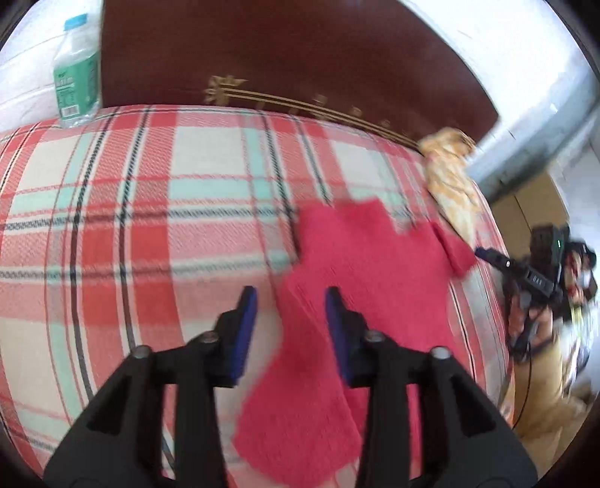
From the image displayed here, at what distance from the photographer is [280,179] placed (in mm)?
226

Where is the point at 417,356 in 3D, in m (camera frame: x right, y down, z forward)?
(0.047, 0.042, 0.072)

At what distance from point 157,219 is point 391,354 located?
0.579 feet

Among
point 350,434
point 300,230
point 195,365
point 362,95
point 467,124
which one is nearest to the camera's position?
point 195,365

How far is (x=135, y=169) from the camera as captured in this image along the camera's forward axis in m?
0.164

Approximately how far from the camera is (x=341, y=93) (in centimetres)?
28.1

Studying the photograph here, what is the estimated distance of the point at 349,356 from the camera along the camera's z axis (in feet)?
0.248

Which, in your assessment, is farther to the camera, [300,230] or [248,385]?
[300,230]

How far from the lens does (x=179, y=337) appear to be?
0.131 m

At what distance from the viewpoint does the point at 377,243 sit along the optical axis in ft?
0.760

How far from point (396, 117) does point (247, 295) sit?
403 millimetres

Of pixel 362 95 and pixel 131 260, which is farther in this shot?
pixel 362 95

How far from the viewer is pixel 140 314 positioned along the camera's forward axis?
12.5 centimetres

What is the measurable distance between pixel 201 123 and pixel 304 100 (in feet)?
0.488

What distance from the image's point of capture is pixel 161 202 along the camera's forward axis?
0.537ft

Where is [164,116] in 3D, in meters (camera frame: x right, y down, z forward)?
(-0.150, -0.148, 0.204)

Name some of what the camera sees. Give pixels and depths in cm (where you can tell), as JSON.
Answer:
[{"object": "red garment", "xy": [360, 278], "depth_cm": 20.5}, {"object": "plaid bed cover", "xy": [150, 195], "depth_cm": 16.1}, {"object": "plastic water bottle", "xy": [77, 71]}]

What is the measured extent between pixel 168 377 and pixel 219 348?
0.024 m
